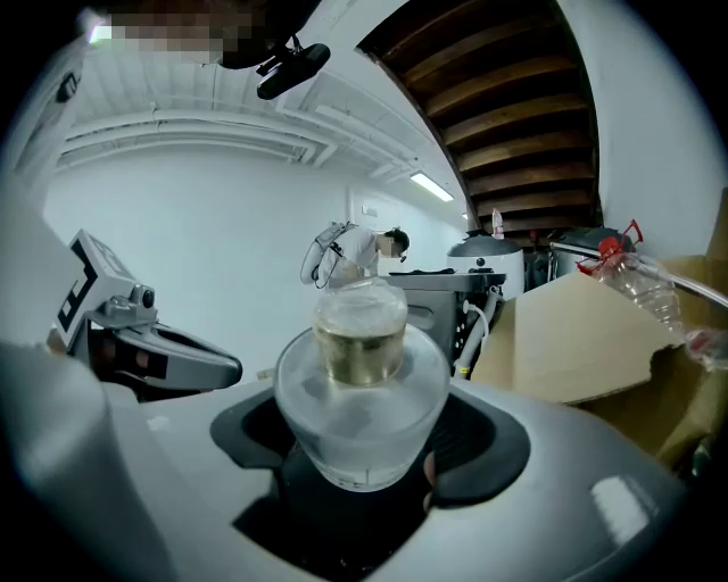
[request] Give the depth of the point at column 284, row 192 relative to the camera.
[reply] About 168.7 cm
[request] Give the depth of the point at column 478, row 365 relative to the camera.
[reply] About 21.9 cm
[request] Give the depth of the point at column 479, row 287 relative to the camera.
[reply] About 31.0 cm
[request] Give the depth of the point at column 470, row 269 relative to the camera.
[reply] About 98.7 cm
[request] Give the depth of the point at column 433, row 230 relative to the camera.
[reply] About 373.3 cm
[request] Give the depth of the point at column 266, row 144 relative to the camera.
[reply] About 136.8 cm
